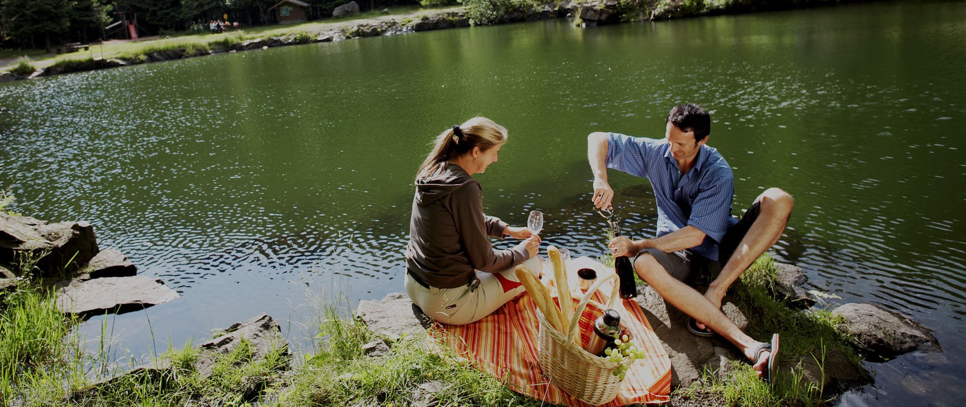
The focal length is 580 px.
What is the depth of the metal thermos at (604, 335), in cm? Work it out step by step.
Edge pixels: (611, 309), (598, 356)
Physical span parallel to the image plane ≈ 31.0 cm
Span in pixels = sqrt((611 - 598)^2 + (356 - 309)^2) = 49 px
Depth = focal length * physical span / span in pixels = 580 * 31.0 / 49 = 366.9 cm
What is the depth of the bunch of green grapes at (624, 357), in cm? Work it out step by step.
Edge pixels: (639, 348), (612, 375)
Physical span parallel to the image plane ≈ 22.7 cm
Span in pixels = sqrt((639 - 612)^2 + (375 - 348)^2) = 38 px
Depth = focal length * physical span / span in pixels = 580 * 22.7 / 38 = 346.5 cm
